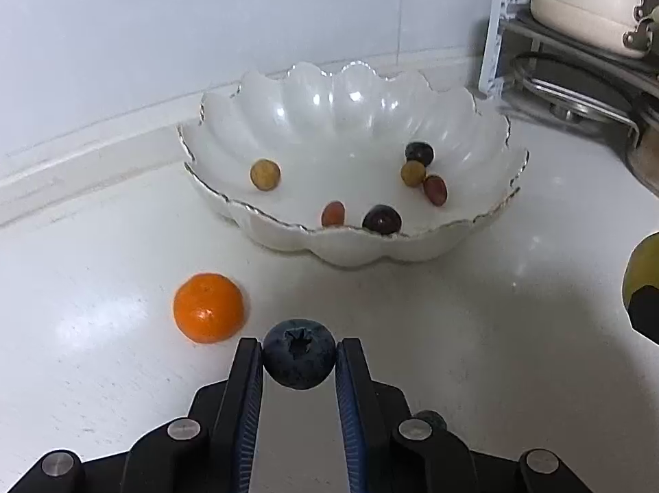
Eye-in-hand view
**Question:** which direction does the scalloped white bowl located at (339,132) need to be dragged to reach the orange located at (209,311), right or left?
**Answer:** Left.

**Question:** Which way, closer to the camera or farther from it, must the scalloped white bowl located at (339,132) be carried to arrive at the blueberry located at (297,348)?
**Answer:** Closer.

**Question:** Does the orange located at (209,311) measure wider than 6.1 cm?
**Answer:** No.

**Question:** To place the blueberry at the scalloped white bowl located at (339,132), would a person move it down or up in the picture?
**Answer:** Up.

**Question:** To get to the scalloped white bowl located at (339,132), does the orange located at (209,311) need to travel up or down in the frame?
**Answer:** Up.

